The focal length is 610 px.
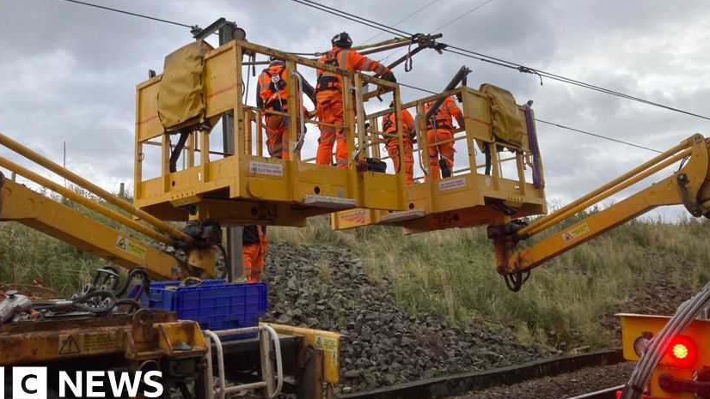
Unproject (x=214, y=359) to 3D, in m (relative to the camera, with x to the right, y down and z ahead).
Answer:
(-1.00, 1.14, 4.33)

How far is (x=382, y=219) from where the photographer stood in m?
7.79

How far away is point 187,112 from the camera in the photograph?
6018mm

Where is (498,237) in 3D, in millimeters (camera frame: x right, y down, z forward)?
(1868, 490, 7966)

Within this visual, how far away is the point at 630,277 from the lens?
1652 centimetres

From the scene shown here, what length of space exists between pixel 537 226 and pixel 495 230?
58cm

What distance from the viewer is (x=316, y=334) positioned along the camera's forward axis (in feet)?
15.3

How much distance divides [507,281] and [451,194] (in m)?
1.66

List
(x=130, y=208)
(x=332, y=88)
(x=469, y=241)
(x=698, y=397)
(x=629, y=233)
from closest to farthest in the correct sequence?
(x=698, y=397) < (x=130, y=208) < (x=332, y=88) < (x=469, y=241) < (x=629, y=233)

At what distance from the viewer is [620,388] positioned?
26.4 ft

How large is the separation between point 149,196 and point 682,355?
5.23m

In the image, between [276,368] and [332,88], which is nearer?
[276,368]

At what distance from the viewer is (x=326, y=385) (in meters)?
4.68

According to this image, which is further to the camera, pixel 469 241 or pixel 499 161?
pixel 469 241

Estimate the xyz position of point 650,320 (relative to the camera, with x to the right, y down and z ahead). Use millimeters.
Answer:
(2294, 941, 4794)

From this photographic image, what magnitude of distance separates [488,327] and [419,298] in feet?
4.54

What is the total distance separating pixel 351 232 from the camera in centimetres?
1485

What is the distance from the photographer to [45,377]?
3.10 m

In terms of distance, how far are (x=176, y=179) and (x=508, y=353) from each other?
6692 mm

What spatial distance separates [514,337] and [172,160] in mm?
7376

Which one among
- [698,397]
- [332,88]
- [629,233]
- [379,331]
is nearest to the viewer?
[698,397]

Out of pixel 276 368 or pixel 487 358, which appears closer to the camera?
pixel 276 368

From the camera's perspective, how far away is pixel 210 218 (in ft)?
20.6
